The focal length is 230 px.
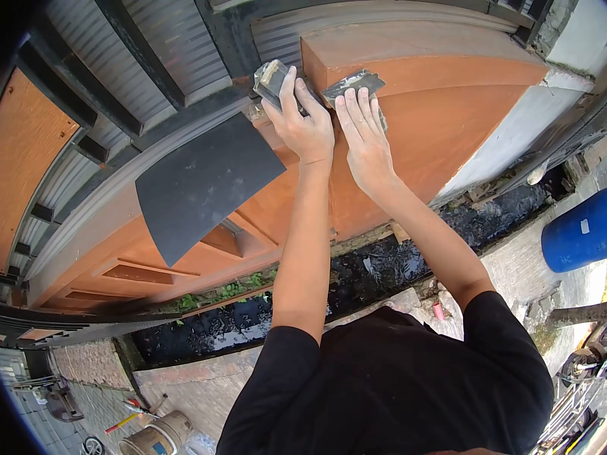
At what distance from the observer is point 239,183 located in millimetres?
375

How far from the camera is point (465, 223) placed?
1672 mm

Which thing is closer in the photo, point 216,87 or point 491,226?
point 216,87

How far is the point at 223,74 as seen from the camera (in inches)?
11.99

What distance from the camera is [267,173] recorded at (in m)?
0.374

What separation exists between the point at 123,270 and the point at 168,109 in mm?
729

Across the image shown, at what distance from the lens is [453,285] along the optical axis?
0.330 m

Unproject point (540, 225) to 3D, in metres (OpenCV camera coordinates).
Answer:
(1.965, -0.021, 1.187)

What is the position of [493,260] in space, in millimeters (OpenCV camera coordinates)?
(1335, 238, 1242)

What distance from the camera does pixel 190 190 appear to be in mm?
381

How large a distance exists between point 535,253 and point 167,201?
2217 millimetres

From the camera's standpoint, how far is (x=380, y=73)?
0.269 meters

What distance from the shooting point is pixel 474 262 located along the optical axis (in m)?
0.310

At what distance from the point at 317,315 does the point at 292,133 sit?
26.1 cm

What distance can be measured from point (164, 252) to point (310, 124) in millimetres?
335

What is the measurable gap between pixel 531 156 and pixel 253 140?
201.6 cm

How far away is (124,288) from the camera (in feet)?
2.779

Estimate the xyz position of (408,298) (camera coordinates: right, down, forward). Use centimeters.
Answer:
(66.8, 46.1, 135.2)

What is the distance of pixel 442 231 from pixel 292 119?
0.971 ft
